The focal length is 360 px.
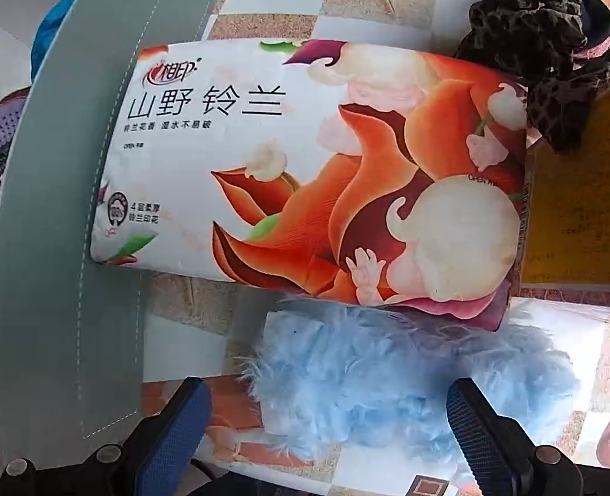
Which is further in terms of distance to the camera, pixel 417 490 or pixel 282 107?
pixel 417 490

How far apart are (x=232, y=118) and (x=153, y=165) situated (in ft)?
0.106

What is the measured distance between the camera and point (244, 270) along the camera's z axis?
0.109 metres

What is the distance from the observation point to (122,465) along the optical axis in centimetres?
6.4

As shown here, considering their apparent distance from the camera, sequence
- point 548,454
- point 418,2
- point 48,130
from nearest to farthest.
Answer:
point 548,454
point 48,130
point 418,2

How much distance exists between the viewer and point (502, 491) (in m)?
0.059

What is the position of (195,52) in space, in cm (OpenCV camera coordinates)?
(-4.3, -7.7, 11.9)

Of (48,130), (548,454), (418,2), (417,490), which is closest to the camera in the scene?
(548,454)

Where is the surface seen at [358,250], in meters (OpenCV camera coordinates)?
(0.015, 0.001, 0.102)

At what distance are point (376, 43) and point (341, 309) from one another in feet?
0.493

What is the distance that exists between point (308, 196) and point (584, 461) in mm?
209

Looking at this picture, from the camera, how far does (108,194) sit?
0.120m

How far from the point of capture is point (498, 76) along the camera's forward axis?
0.101 metres

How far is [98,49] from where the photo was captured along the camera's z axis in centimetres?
11.0

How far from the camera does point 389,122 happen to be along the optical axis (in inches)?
4.05

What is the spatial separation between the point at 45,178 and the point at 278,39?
9.7 cm

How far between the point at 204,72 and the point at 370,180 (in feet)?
0.241

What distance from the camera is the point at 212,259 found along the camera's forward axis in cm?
11.0

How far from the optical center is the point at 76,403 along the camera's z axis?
11.7 cm

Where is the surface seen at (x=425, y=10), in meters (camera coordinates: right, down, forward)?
(0.069, -0.148, 0.173)

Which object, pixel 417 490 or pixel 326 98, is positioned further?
pixel 417 490

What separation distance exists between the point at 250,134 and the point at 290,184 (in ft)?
0.073

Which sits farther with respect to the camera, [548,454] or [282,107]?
[282,107]
